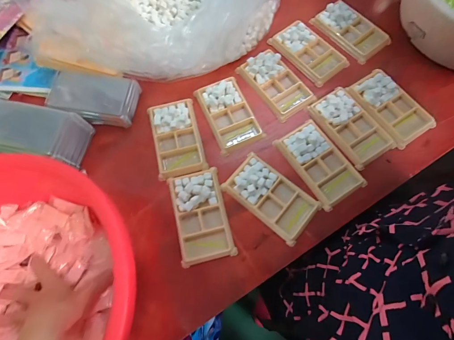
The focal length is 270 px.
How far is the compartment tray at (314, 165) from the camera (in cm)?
42.2
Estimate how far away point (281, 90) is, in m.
0.47
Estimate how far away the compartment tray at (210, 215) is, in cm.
40.2
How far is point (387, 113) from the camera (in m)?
0.44
